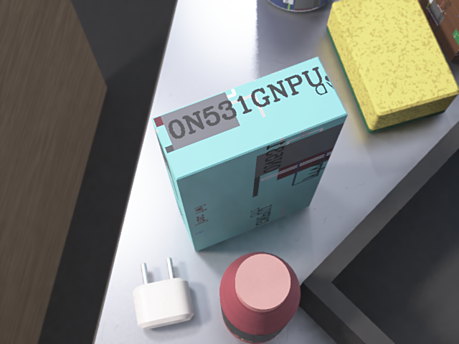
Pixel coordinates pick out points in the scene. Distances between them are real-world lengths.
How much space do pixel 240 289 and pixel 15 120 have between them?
743 millimetres

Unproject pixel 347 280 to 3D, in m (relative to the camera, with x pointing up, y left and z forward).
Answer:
(-0.080, -0.087, 0.462)

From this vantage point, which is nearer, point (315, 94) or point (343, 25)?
point (315, 94)

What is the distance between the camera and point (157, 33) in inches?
59.36

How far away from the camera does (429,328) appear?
1.478 ft

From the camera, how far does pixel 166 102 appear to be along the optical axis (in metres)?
0.514

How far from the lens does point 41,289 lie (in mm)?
1237

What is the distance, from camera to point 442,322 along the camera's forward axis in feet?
1.482

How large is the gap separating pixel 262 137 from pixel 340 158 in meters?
0.194

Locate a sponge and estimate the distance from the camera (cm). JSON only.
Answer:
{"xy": [391, 61], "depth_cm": 48.2}

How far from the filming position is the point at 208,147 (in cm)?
31.6

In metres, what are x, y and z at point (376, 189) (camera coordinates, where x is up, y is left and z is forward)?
(-0.014, -0.115, 0.488)

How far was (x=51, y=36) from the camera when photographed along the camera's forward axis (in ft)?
3.515

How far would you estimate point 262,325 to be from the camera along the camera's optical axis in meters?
0.360

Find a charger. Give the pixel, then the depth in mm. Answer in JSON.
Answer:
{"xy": [162, 300], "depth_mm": 438}

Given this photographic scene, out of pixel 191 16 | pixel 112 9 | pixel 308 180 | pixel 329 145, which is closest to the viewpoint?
pixel 329 145

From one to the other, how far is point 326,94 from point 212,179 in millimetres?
74

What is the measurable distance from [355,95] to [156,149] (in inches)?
6.57

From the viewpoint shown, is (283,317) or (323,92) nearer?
(323,92)
